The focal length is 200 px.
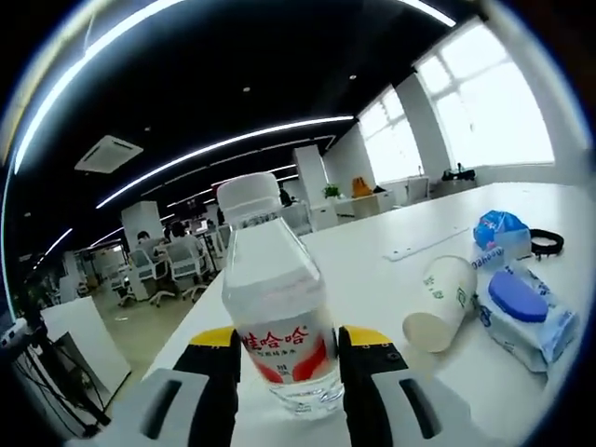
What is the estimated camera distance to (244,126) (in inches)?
141.56

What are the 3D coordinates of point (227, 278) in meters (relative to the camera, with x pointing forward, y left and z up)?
(0.088, 0.031, -0.020)

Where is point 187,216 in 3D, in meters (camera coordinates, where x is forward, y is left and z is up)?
(3.410, 2.056, 0.401)

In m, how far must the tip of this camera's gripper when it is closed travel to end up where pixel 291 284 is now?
0.053

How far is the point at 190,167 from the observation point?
193.49 inches

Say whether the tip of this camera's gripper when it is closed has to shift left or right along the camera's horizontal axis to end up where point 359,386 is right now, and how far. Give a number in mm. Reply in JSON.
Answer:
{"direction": "right", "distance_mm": 26}

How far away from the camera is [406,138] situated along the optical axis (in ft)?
9.819

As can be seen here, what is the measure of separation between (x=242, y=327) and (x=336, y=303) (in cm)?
23.1

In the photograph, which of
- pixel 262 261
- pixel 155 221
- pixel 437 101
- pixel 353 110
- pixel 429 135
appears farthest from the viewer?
pixel 155 221

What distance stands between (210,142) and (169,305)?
3.373 m

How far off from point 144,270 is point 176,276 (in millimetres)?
734

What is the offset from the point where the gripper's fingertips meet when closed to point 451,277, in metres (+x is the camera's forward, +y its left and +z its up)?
(0.017, -0.152, 0.013)

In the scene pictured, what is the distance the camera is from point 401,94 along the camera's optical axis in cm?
248.4

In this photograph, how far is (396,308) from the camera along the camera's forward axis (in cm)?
22.4

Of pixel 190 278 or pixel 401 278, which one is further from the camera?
pixel 190 278

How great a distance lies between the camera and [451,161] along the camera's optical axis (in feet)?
6.797

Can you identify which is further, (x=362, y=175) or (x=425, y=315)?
(x=362, y=175)

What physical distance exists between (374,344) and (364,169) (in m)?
5.613

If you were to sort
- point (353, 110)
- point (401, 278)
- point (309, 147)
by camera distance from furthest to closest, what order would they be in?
point (309, 147) → point (353, 110) → point (401, 278)

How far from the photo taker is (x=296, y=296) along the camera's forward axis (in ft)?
0.265

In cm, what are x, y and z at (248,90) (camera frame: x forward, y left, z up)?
(233.4, 70.0, 222.1)

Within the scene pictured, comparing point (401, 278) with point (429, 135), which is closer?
point (401, 278)

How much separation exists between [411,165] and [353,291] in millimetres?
3852

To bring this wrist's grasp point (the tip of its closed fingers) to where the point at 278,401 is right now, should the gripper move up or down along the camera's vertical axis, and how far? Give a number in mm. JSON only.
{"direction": "down", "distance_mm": 99}

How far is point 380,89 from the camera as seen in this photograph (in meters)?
2.986

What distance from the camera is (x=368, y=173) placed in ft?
16.081

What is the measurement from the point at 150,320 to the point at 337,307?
3.124 meters
